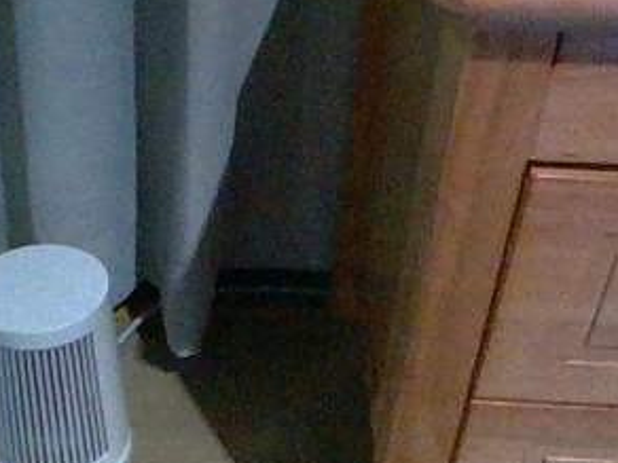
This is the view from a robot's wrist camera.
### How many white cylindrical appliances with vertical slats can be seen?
Just one

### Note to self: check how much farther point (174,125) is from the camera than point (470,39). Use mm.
~357mm

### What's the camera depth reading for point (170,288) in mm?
~792mm

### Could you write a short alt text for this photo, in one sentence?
A white slatted appliance stands near a pale curtain, with wooden drawers to the right.

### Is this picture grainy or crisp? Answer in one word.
Grainy

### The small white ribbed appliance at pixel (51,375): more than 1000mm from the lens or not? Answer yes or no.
no

